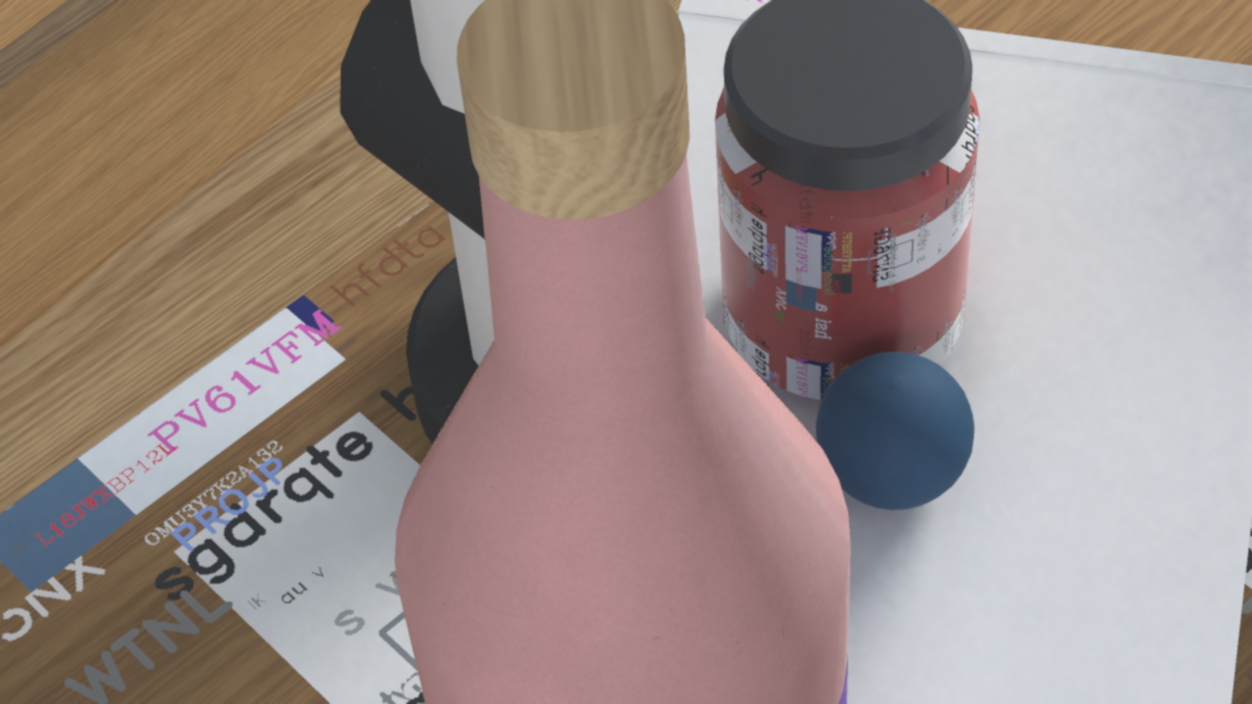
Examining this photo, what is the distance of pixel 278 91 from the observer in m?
2.20

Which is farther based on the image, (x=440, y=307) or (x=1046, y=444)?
(x=440, y=307)

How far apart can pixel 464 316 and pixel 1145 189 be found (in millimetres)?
384

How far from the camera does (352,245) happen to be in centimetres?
209.3

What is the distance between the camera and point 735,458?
383mm

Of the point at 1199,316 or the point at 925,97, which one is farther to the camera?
the point at 1199,316

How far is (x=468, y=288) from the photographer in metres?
0.97

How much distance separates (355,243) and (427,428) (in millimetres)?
1094

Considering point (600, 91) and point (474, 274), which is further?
point (474, 274)

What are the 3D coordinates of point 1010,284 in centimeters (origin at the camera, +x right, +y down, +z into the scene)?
(10.5, -1.9, 68.6)

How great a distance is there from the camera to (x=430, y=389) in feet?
3.29

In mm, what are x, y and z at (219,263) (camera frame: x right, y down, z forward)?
(-337, -73, 2089)

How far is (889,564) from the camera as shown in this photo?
633mm

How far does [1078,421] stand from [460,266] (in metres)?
0.36

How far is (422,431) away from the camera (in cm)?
103.2

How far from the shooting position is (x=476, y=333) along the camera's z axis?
987mm

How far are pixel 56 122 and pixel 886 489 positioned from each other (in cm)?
168.6
